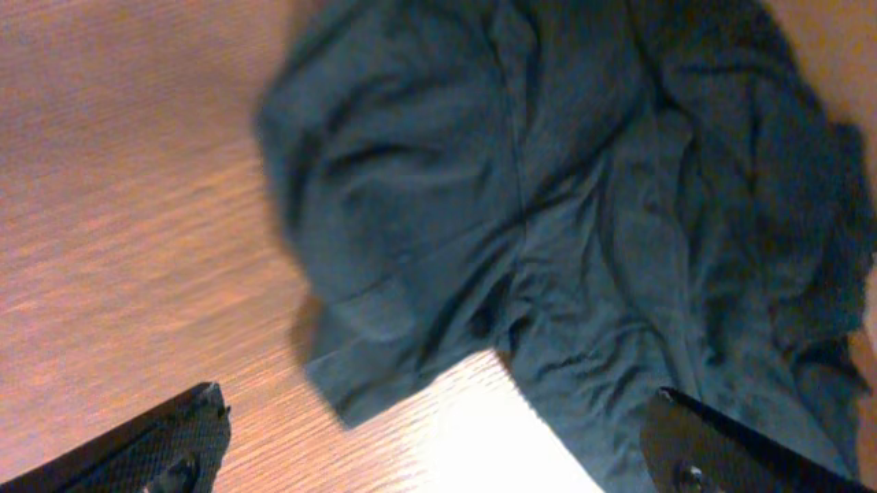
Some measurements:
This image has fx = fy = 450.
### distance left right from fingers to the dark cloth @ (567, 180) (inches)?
Right 3 in.

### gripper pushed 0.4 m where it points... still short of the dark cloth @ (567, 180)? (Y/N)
N.

